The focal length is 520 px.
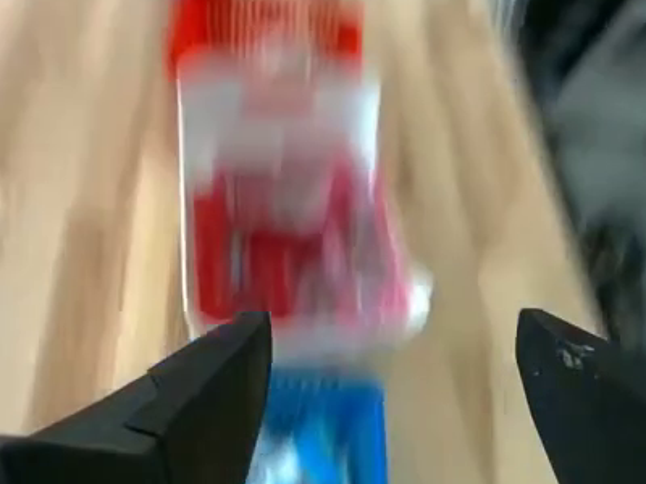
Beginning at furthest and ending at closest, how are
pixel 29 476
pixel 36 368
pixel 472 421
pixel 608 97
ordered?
pixel 608 97, pixel 472 421, pixel 36 368, pixel 29 476

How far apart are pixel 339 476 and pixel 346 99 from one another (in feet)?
0.847

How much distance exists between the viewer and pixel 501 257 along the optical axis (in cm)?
42.5

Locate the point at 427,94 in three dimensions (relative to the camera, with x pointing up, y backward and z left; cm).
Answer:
(14.4, -50.5, -10.2)

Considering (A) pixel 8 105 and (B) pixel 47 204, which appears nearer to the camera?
(B) pixel 47 204

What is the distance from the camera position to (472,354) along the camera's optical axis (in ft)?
1.237

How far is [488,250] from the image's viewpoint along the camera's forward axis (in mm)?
425

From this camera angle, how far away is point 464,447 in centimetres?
34.3

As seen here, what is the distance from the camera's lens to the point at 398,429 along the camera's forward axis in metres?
0.342

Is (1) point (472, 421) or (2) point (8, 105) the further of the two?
(2) point (8, 105)

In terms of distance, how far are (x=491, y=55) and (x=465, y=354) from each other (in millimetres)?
343

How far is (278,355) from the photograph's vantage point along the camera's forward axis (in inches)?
11.42

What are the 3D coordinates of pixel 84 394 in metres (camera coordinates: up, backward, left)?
(-0.091, -0.318, 0.142)

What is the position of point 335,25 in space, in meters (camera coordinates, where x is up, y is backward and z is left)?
(0.193, -0.464, -0.011)

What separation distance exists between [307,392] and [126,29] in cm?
36.5

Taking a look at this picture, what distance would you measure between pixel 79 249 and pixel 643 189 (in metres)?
1.815

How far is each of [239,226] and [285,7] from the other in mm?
215

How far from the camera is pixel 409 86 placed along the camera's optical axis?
1.655ft

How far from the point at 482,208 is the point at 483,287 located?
7.7 centimetres

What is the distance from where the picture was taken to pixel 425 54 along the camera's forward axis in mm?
534

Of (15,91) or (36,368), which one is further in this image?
(15,91)

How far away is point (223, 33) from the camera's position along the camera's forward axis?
466mm

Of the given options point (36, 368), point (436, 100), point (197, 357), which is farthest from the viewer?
point (436, 100)
